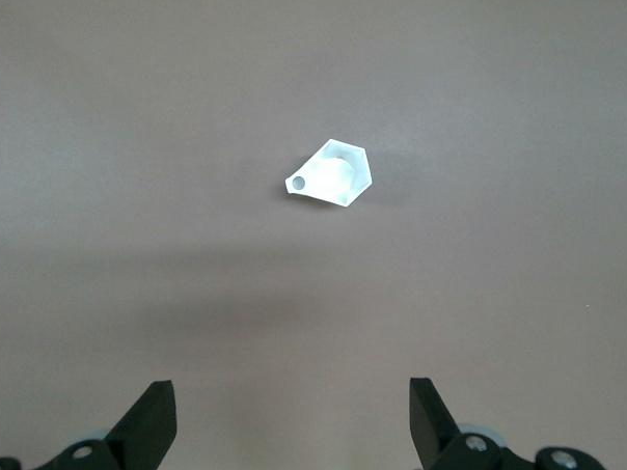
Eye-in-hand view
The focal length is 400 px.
<question>How long would a straight line from the cup at (332, 177) to the point at (386, 292) be? Round it. Say it as you would aloud.</question>
<answer>eight inches</answer>
<question>What's the camera's distance to the cup at (332, 177)? Round it. Say it as you would aloud.</question>
<answer>twenty-two inches</answer>
<question>nearer the camera? the point at (374, 107) or the point at (499, 450)</question>
<answer>the point at (499, 450)</answer>
<question>Tell me how far into the scene the point at (321, 190) sits, measured from the camera. Round it. Say it as you would aloud.</question>
<answer>twenty-one inches</answer>
<question>What is the depth value of the point at (423, 284)? Round it. Say it as you would aloud.</question>
<answer>twenty-five inches</answer>
